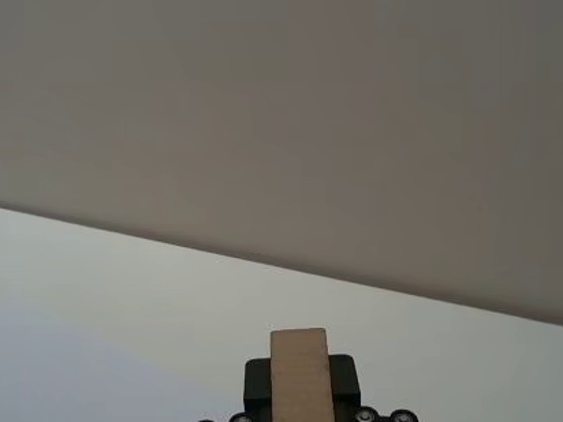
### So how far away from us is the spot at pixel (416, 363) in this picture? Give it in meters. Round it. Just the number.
0.35

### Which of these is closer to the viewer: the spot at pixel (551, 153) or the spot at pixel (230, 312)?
spot at pixel (551, 153)

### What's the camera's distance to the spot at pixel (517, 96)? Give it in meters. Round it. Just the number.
0.31

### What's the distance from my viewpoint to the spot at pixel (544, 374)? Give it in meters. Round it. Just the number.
0.34

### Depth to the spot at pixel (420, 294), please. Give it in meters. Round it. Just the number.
0.41

